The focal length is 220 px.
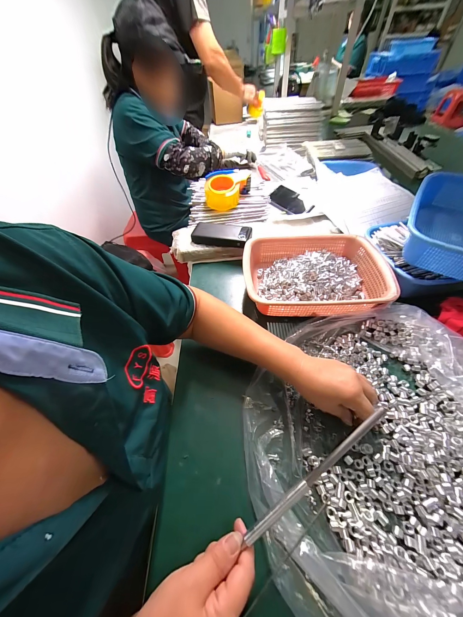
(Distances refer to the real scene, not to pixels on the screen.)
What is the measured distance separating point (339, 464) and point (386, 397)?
13.6 centimetres

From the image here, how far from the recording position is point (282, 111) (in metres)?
0.920

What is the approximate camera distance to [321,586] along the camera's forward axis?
0.801 feet

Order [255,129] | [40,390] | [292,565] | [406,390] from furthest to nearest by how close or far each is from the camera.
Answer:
[255,129] → [406,390] → [292,565] → [40,390]

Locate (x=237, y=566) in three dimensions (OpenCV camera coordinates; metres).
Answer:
(0.006, 0.261, 0.226)

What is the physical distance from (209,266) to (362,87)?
1735 millimetres

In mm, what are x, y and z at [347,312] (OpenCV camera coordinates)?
(231, 8, 445)

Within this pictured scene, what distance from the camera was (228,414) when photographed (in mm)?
366

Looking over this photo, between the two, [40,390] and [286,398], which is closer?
[40,390]

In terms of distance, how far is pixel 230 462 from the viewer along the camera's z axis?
32.7 centimetres

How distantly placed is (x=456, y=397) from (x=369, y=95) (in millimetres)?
1906

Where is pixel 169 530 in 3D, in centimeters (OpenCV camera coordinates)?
(-7.9, 28.4, 28.5)

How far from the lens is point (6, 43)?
84.2cm

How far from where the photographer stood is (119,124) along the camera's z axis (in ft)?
2.524

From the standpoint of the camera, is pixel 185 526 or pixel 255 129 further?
pixel 255 129

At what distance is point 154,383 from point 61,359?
0.410ft

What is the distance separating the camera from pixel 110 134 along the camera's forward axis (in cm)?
82.2

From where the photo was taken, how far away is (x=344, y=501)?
288 millimetres

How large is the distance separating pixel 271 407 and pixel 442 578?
9.56 inches

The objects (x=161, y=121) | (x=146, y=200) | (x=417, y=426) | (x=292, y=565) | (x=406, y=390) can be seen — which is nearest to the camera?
(x=292, y=565)

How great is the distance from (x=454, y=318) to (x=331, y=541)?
0.388 metres

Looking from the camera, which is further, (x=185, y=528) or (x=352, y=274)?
(x=352, y=274)

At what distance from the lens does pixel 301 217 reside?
644 millimetres
